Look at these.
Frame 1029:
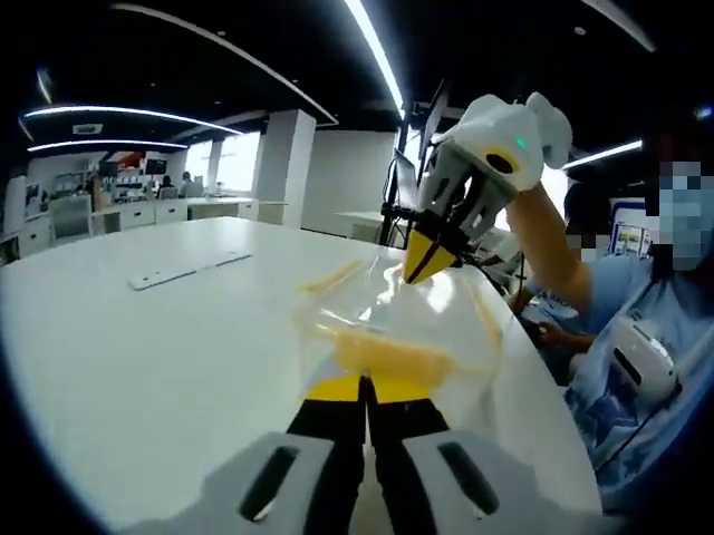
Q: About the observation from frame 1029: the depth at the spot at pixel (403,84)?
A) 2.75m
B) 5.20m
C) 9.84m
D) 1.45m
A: A
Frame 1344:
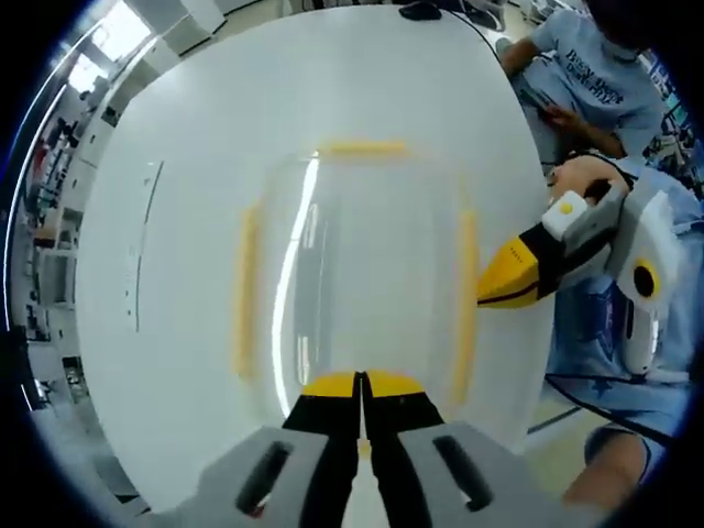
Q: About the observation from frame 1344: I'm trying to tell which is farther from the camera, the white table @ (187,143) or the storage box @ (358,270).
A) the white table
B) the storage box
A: A
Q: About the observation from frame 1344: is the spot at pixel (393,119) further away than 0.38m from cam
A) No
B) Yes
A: A
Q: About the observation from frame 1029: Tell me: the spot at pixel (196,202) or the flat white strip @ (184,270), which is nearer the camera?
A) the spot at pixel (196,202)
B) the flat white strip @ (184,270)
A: B
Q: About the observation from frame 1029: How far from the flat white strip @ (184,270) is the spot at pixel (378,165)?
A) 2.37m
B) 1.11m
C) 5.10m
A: C
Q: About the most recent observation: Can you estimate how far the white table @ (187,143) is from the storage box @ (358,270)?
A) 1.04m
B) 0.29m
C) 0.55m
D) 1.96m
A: B
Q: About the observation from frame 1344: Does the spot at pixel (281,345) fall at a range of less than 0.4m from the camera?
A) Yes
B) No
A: A
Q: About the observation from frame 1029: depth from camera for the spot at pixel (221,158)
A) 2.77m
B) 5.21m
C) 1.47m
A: B
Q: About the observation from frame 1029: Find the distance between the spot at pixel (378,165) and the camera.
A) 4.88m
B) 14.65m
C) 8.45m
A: A
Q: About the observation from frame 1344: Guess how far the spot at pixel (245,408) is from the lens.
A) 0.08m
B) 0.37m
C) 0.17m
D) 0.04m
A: C
